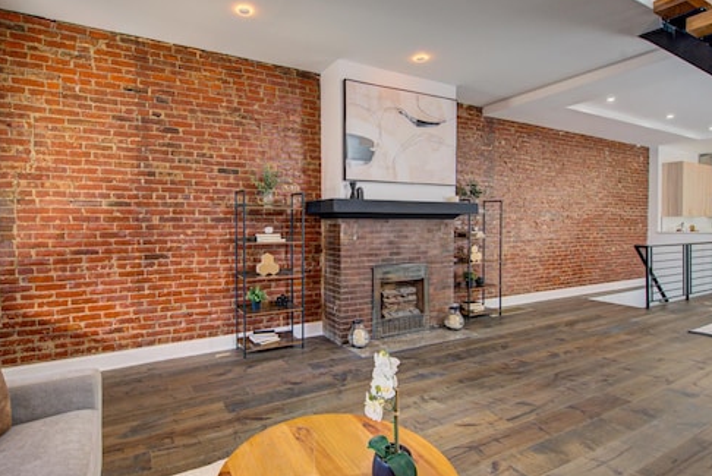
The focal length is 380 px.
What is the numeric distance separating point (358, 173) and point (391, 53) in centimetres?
122

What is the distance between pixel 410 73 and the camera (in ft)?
14.2

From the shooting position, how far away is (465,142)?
217 inches

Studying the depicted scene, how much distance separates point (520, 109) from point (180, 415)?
5.32 m

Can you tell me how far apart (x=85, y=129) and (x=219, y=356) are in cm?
233

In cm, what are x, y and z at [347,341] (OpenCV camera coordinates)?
(-10, 108, 399)

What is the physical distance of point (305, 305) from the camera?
13.8ft

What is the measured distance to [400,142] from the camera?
431 centimetres

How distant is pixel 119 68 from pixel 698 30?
469 centimetres

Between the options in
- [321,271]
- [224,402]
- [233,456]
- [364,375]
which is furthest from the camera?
[321,271]

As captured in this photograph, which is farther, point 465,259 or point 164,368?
point 465,259

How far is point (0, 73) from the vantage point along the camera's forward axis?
273 cm

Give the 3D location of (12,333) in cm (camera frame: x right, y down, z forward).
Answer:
(-275, 76, 283)

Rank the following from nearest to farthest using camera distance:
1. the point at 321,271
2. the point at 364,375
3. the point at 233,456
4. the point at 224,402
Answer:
the point at 233,456
the point at 224,402
the point at 364,375
the point at 321,271

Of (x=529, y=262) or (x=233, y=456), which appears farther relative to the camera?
(x=529, y=262)

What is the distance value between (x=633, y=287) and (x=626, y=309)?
97.1 inches

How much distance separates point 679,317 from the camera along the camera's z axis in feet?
17.8

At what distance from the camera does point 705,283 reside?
7222 mm

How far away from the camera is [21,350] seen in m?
2.86

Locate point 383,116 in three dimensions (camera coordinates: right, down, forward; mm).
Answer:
(278, -1333, 4163)

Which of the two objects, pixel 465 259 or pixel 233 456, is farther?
pixel 465 259

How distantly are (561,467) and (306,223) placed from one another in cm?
298

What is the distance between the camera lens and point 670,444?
7.78 feet
